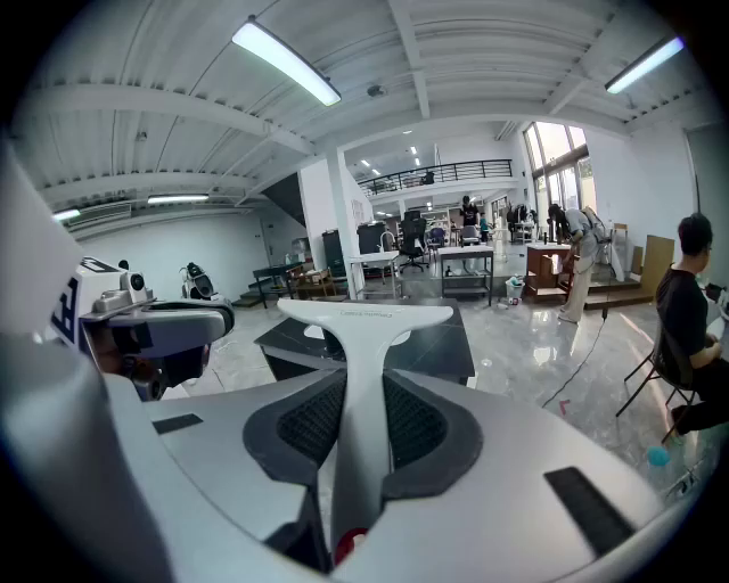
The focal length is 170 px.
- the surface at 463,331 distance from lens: 0.51 metres.
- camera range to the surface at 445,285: 2.49 metres.
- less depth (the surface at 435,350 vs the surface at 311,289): The surface at 435,350.
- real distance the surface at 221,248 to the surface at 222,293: 1.19 metres.
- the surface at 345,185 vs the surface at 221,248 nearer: The surface at 345,185.
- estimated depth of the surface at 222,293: 3.83 metres.
